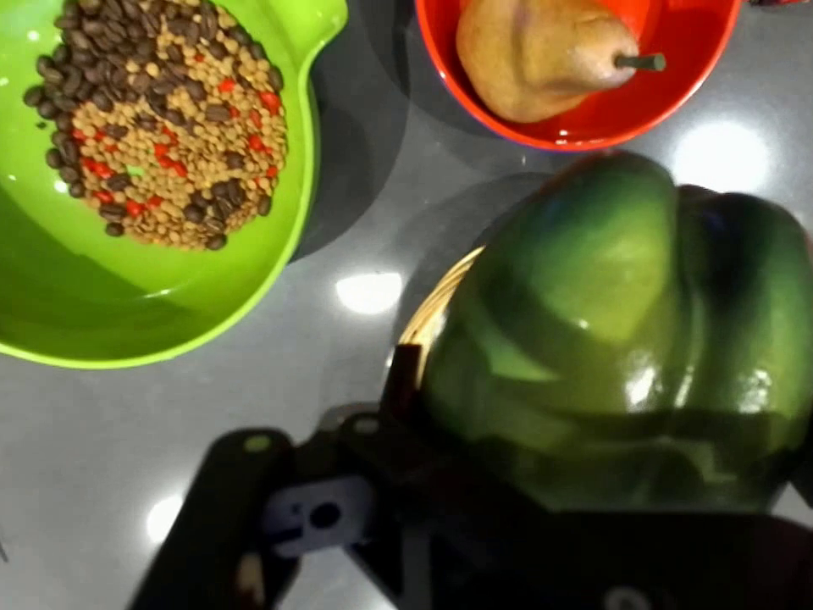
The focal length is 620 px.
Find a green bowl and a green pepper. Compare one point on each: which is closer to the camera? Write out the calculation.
Green bowl: pixel (60, 295), depth: about 29.4 cm
Green pepper: pixel (621, 369), depth: about 11.0 cm
Comparison: 11.0 < 29.4
Answer: green pepper
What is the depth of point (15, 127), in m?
0.295
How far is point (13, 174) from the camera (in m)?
0.298
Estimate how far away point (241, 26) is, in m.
0.280
